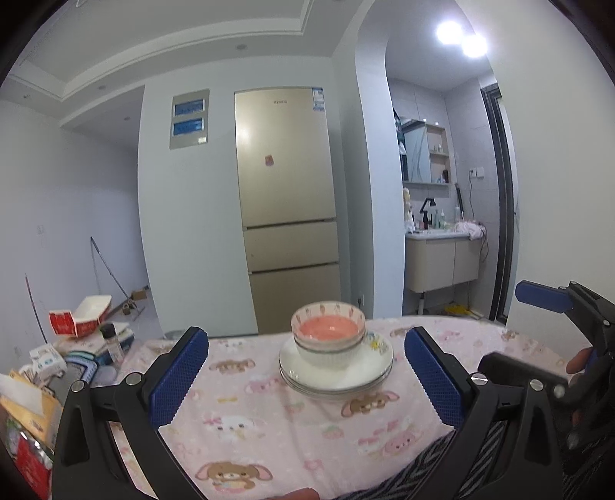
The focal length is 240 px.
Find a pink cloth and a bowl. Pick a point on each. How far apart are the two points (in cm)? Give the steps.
Pink cloth: pixel (240, 420), depth ≈ 28.7 cm
Bowl: pixel (327, 330), depth ≈ 41.0 cm
Offset across the image ≈ 18.2 cm
Depth offset = 41.0 − 28.7 = 12.3 cm
Total distance = √(offset across the image² + depth offset²) = √(18.2² + 12.3²) = 22.0 cm
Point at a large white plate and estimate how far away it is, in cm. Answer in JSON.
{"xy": [372, 360], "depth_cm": 40.6}
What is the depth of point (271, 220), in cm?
124.3
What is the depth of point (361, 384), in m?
0.31
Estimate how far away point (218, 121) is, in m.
1.51
